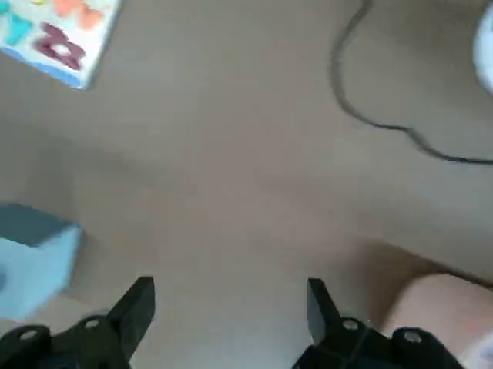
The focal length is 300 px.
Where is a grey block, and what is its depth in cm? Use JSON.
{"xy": [30, 257], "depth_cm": 31.1}
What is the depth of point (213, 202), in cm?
37.4
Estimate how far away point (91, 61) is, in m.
0.341
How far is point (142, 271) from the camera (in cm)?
39.4
